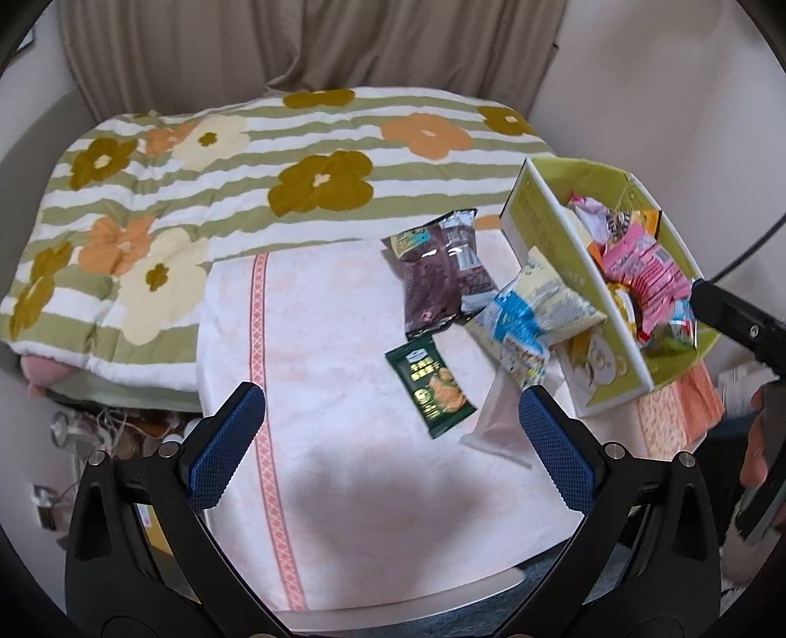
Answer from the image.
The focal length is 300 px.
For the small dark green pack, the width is forty-seven millimetres.
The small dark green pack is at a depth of two hundred eighty-eight millimetres.
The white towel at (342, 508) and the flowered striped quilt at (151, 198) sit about nine hundred twenty-three millimetres from each other.
